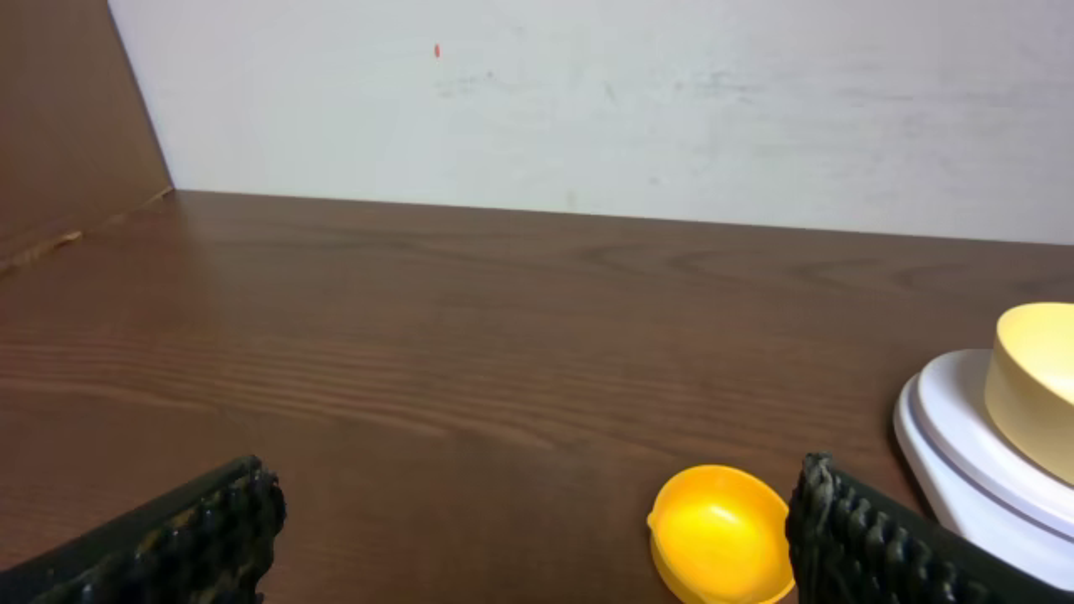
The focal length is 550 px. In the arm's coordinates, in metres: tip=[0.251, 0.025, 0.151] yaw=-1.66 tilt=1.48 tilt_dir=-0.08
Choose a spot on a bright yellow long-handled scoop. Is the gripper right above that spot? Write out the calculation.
Bright yellow long-handled scoop: pixel (722, 534)
Where the gripper would land: below the picture
Offset right in the picture ≈ 0.091 m
Offset up in the picture ≈ 0.108 m
Picture right, in the arm's axes = (cos(yaw), sin(yaw)) = (cos(-1.66), sin(-1.66)) = (-0.089, -0.996)
Picture up, in the arm's axes = (-sin(yaw), cos(yaw)) = (0.996, -0.089)
Move = offset right × picture right + offset up × picture up = 0.091 × (-0.089, -0.996) + 0.108 × (0.996, -0.089) = (0.099, -0.100) m
New position = tip + move = (0.251, 0.025) + (0.099, -0.100) = (0.350, -0.075) m
Distance to move = √(0.099² + (-0.100)²) = 0.141 m
Lined up (within 0.02 m)? 0.141 ≥ 0.02, so no
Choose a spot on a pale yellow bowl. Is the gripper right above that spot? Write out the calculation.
Pale yellow bowl: pixel (1032, 366)
Where the gripper would land: below the picture
Offset right in the picture ≈ 0.227 m
Offset up in the picture ≈ 0.136 m
Picture right, in the arm's axes = (cos(yaw), sin(yaw)) = (cos(-1.66), sin(-1.66)) = (-0.089, -0.996)
Picture up, in the arm's axes = (-sin(yaw), cos(yaw)) = (0.996, -0.089)
Move = offset right × picture right + offset up × picture up = 0.227 × (-0.089, -0.996) + 0.136 × (0.996, -0.089) = (0.115, -0.238) m
New position = tip + move = (0.251, 0.025) + (0.115, -0.238) = (0.366, -0.213) m
Distance to move = √(0.115² + (-0.238)²) = 0.264 m
Lined up (within 0.02 m)? 0.264 ≥ 0.02, so no
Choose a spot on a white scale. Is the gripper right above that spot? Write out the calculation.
White scale: pixel (962, 453)
Where the gripper would land: below the picture
Offset right in the picture ≈ 0.211 m
Offset up in the picture ≈ 0.129 m
Picture right, in the arm's axes = (cos(yaw), sin(yaw)) = (cos(-1.66), sin(-1.66)) = (-0.089, -0.996)
Picture up, in the arm's axes = (-sin(yaw), cos(yaw)) = (0.996, -0.089)
Move = offset right × picture right + offset up × picture up = 0.211 × (-0.089, -0.996) + 0.129 × (0.996, -0.089) = (0.110, -0.222) m
New position = tip + move = (0.251, 0.025) + (0.110, -0.222) = (0.361, -0.197) m
Distance to move = √(0.110² + (-0.222)²) = 0.248 m
Lined up (within 0.02 m)? 0.248 ≥ 0.02, so no
